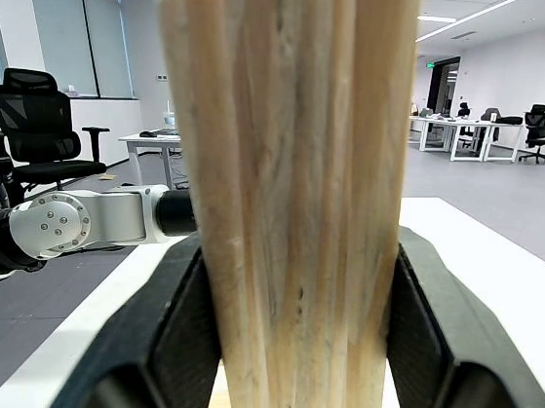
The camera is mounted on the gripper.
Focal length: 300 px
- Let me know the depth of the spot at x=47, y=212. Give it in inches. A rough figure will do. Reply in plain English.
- The estimated depth of the spot at x=47, y=212 from the camera is 11 in.
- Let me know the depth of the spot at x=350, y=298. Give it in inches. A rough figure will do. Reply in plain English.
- The estimated depth of the spot at x=350, y=298 from the camera is 3 in.
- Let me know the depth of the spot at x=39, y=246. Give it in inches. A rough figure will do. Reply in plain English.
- The estimated depth of the spot at x=39, y=246 from the camera is 11 in.
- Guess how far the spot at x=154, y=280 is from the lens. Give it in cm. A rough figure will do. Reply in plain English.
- Along the camera's viewing axis, the spot at x=154, y=280 is 6 cm out.
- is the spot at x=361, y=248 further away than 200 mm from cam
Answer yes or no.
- No
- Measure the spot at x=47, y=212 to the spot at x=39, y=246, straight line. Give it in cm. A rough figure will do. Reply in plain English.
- The straight-line distance between the spot at x=47, y=212 and the spot at x=39, y=246 is 3 cm.
